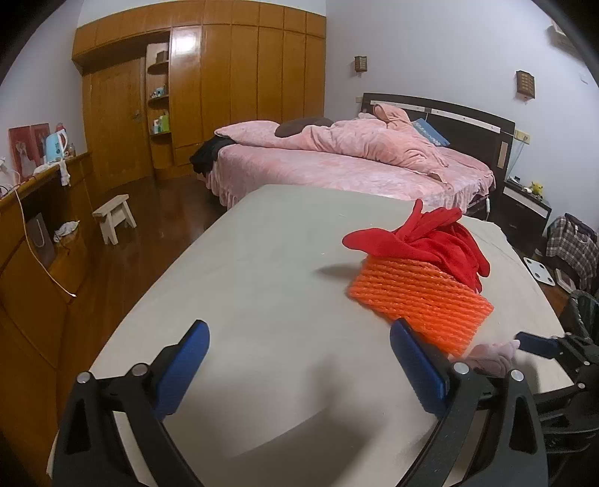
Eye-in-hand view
So how far away from us is point x=265, y=350 in this picture (cm)? Answer in JSON. -> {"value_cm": 17.4}
Checking: how far is point x=191, y=365 from my camera right now (cm)? Answer in JSON. -> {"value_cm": 8.3}
Depth estimate for point x=419, y=75, please. Measure in cm. Answer in JSON. -> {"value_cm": 167.9}
Point x=370, y=392 and point x=440, y=91: which is further from the camera? Answer in JSON. -> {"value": "point x=440, y=91"}
When you look at this photo, can you tell me which of the two, point x=303, y=346 or point x=243, y=237, is positioned farther away from the camera that took it? Answer in JSON. -> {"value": "point x=243, y=237"}
distance from point x=370, y=392 to point x=191, y=365 (cm)? Answer in JSON. -> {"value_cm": 12.8}
